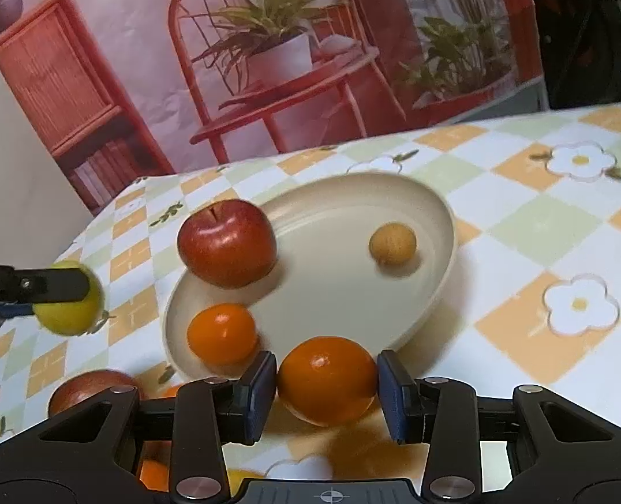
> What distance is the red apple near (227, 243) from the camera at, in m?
0.277 metres
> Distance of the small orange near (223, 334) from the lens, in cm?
23.8 centimetres
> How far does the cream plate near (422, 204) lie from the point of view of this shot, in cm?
27.7 centimetres
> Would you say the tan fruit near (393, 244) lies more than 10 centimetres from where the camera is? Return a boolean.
true
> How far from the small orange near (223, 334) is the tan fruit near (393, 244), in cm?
11.1 centimetres
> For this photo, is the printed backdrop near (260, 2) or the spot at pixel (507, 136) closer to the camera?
the spot at pixel (507, 136)
